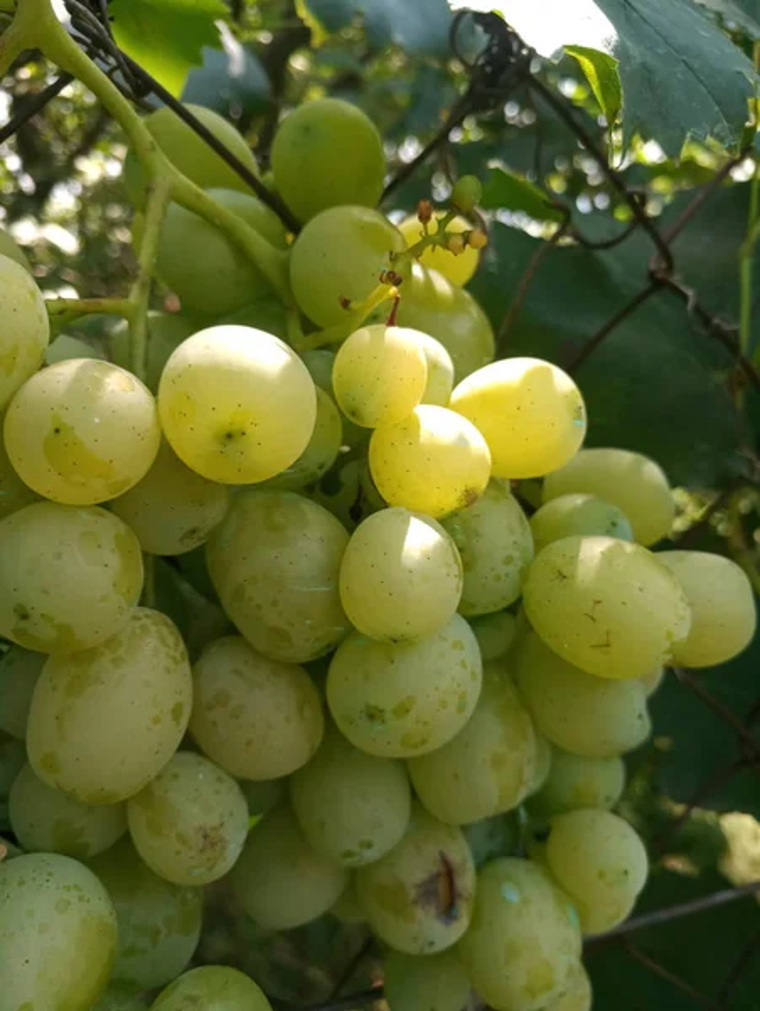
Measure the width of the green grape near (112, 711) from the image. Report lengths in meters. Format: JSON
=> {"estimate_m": 0.020}
